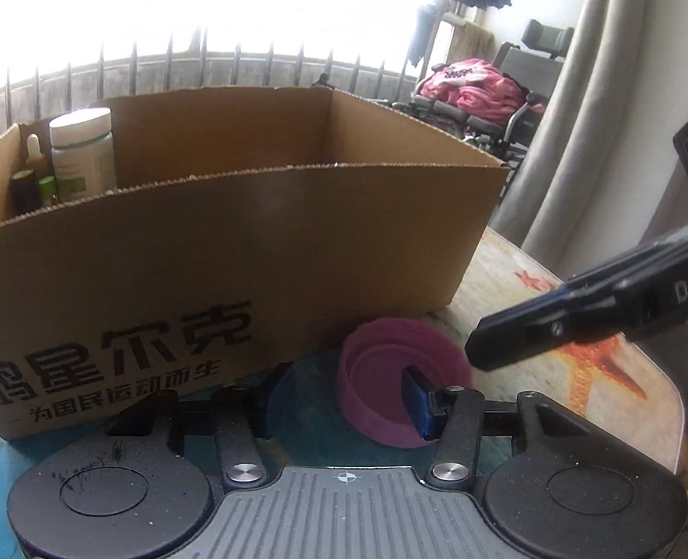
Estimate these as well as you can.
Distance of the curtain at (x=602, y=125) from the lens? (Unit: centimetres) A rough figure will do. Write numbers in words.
Sixty-nine centimetres.
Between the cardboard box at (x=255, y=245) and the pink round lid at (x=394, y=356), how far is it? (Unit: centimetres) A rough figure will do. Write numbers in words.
Ten centimetres.
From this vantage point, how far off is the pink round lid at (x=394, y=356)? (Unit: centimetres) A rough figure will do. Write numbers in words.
Eighteen centimetres.
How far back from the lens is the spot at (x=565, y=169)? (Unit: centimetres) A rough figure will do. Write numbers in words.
Eighty centimetres.
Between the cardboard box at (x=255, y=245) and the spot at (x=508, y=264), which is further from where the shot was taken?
The spot at (x=508, y=264).
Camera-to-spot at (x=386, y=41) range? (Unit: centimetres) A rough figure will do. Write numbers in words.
One hundred thirty-nine centimetres.
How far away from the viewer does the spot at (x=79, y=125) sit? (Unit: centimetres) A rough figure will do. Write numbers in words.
Sixteen centimetres.
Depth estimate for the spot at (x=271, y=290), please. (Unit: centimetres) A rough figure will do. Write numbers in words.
Fourteen centimetres.
